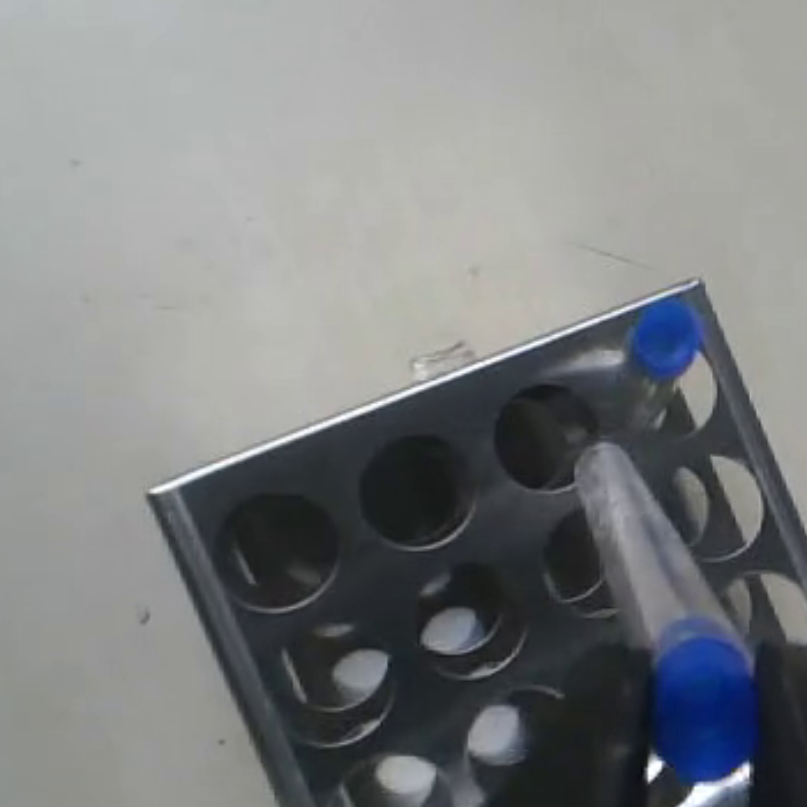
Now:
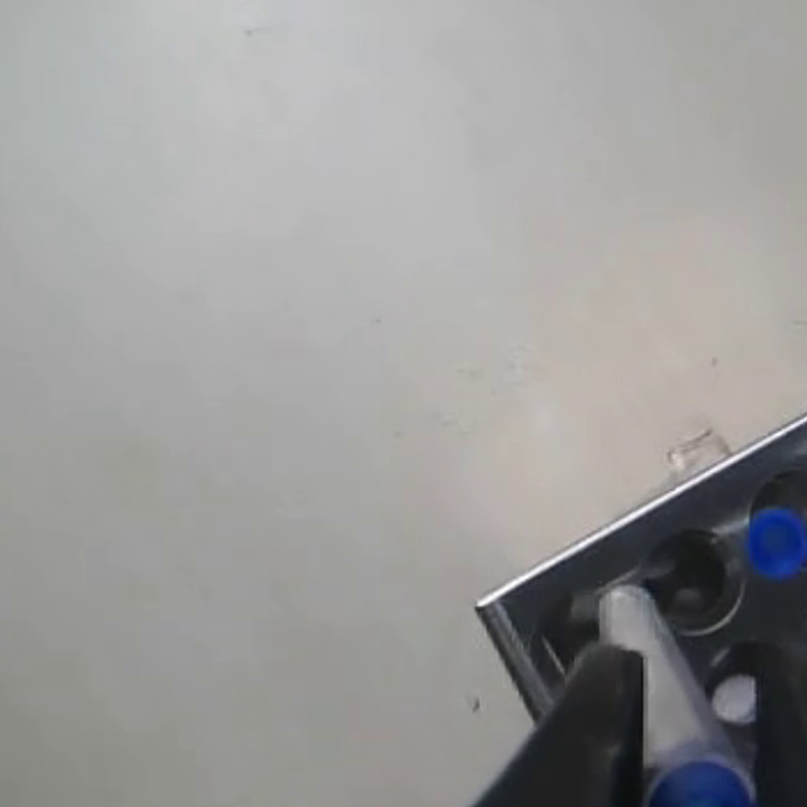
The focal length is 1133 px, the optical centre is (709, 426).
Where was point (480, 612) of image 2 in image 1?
[152, 500]
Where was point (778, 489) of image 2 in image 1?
[526, 404]
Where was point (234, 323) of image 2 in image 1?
out of view
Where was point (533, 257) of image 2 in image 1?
[276, 117]
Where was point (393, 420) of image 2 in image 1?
[78, 277]
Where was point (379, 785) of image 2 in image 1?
[10, 697]
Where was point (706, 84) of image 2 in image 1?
out of view
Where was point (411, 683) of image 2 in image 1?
[65, 584]
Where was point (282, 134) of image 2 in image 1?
out of view
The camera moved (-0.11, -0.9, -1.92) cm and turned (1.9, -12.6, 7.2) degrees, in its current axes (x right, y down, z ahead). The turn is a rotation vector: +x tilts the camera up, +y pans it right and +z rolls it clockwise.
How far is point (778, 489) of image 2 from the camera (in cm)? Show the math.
In image 1: (526, 404)
Lens distortion: small
With the camera's turn undone = (526, 404) rotated by (-1.9, 12.6, -7.2) degrees = (777, 449)
Shift in y = 449 - 489 = -40 px
Pixels from centre = 449 - 426 = 23 px
Depth = (focal length * move down - pixels from centre * move ahead) / shift = (1133 * (-0.9) - 23 * (-1.92)) / (-40) = (-1019.7 - (-44.16)) / (-40) = -975.54 / (-40) = 24.4 cm
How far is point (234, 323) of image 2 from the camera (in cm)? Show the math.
In image 1: out of view, so can't triangulate
Estimated depth ≈ 32.4 cm
